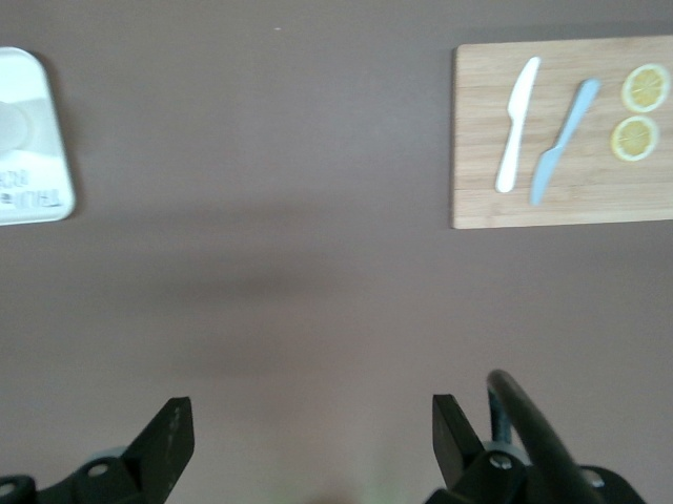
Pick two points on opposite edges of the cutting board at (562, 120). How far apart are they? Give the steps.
Physical span ~ 23.8 cm
Endpoints: (559, 40), (566, 223)
Span in pixels = sqrt((566 - 559)**2 + (223 - 40)**2) = 183 px
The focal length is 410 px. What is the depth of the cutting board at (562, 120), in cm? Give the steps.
Depth = focal length * physical span / span in pixels = 410 * 23.8 / 183 = 53.3 cm
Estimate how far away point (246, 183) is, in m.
0.560
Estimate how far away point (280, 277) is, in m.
0.591
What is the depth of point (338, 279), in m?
0.593
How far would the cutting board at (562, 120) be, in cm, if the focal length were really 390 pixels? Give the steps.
Depth = focal length * physical span / span in pixels = 390 * 23.8 / 183 = 50.7 cm
